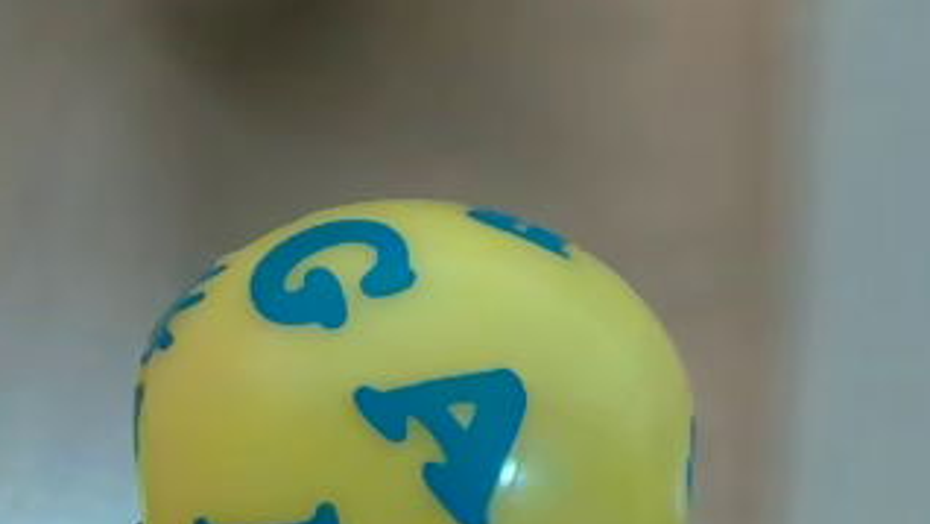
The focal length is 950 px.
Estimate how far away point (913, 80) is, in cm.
21.4
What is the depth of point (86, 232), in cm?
23.4
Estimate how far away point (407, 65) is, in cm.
25.3
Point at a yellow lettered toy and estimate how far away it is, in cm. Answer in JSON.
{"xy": [413, 458], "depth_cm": 6.7}
